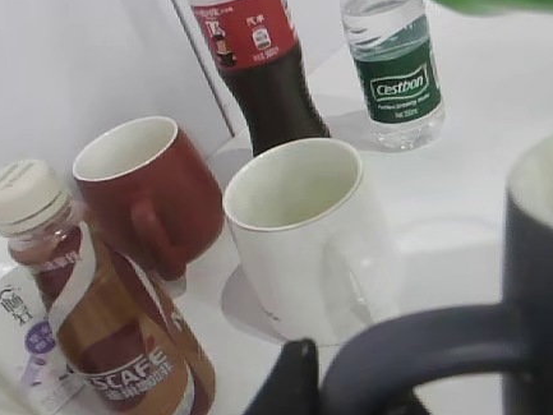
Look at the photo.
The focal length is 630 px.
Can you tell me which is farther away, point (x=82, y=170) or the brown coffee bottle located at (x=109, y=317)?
My answer is point (x=82, y=170).
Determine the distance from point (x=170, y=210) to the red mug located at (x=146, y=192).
Just about 22 mm.
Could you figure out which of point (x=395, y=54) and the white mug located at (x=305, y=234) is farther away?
Point (x=395, y=54) lies farther out.
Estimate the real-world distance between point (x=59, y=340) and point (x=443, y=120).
~329 mm
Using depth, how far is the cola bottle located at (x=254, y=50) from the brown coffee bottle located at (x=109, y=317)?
Around 207 mm, point to point.
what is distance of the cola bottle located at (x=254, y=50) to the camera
418 mm from the camera.
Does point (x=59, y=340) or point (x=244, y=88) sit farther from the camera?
I think point (x=244, y=88).
